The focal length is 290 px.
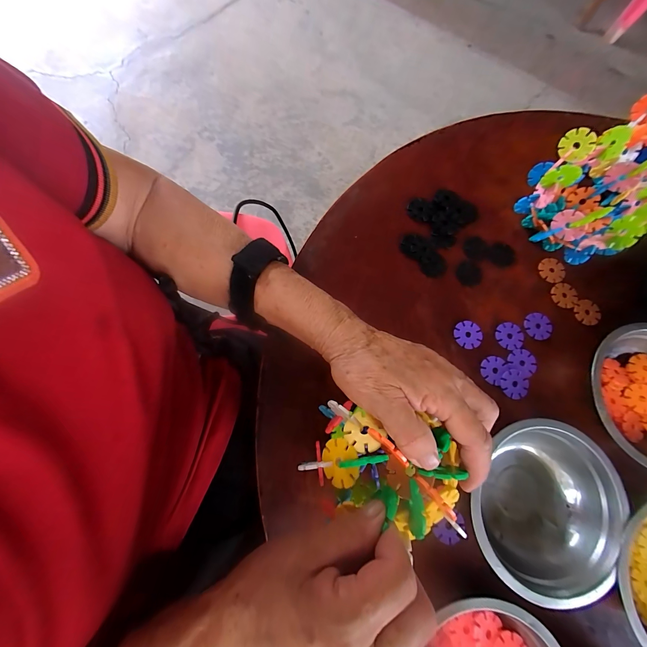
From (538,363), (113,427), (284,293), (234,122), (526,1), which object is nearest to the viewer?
(113,427)

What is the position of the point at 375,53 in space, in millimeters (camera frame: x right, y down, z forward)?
(203, -1046, 1128)

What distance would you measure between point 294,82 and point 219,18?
0.406 metres

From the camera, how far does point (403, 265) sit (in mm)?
351

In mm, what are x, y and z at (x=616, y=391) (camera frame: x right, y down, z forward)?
(317, 73, 314)

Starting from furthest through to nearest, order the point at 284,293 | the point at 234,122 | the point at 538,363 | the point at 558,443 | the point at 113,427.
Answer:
the point at 234,122
the point at 538,363
the point at 558,443
the point at 284,293
the point at 113,427

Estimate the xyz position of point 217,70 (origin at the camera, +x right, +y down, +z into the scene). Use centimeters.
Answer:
(-38.4, -91.2, 105.0)

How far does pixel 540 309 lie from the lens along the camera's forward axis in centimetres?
34.3

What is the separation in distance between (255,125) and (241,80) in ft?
0.636

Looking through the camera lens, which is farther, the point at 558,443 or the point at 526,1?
the point at 526,1

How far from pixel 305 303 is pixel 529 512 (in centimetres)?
31.0

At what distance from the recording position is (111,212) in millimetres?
202

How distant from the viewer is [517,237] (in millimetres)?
365

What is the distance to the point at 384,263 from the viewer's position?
0.351 meters

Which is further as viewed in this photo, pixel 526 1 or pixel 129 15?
pixel 526 1

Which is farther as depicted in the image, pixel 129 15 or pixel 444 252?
pixel 129 15

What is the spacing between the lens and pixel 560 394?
0.323 metres

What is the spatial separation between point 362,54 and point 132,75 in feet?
2.787

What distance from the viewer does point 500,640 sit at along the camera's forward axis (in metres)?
0.250

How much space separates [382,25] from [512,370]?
4.774 ft

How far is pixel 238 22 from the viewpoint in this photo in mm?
1090

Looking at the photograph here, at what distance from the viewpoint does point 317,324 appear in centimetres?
20.5

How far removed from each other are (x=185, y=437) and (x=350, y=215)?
0.296 m
